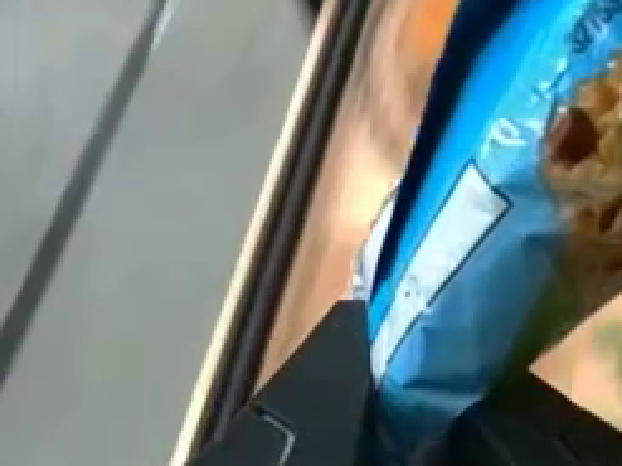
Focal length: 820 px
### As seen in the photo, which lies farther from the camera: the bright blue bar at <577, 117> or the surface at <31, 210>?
The surface at <31, 210>.

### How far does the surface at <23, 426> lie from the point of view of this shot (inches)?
Roughly 65.3 inches.

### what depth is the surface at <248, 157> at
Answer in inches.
Roughly 73.3 inches.

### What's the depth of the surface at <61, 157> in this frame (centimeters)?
Roughly 211.5 centimeters.

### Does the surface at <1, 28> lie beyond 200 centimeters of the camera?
Yes.

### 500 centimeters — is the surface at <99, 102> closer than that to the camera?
Yes.

